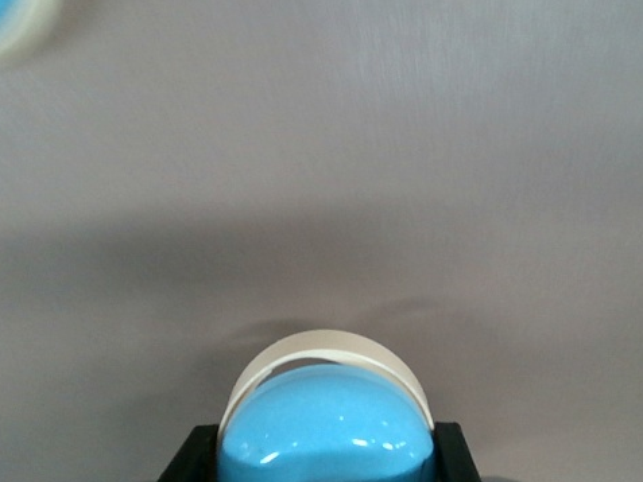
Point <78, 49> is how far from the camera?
0.180m
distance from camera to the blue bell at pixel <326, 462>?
0.116m
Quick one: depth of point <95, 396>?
0.204m
